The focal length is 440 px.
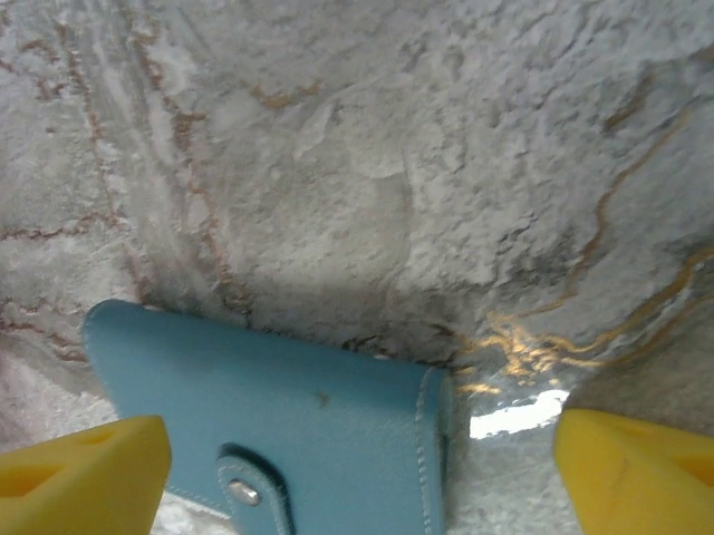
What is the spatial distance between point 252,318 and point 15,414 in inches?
7.20

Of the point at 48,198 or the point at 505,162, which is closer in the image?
the point at 505,162

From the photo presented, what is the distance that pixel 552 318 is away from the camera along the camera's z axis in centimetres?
8.5

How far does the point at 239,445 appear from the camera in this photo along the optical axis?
114 millimetres

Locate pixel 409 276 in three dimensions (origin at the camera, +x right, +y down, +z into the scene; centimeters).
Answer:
(1.1, 0.2, 9.5)

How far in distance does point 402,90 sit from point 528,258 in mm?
40

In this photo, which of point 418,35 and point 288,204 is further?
point 288,204

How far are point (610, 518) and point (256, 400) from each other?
0.07 meters

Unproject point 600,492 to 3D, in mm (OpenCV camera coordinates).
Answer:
(44, 41, 79)

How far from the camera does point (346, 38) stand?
0.08 meters

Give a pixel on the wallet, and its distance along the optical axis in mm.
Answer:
(301,407), 97 mm

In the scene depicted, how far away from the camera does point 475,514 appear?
0.364ft

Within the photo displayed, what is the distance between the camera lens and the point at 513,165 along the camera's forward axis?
79 millimetres

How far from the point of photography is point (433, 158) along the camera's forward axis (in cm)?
8.4

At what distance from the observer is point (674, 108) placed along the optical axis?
66 mm

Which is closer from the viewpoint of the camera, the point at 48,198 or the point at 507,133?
the point at 507,133

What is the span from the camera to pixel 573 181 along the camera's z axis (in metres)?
0.07

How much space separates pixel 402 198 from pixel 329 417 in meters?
0.05
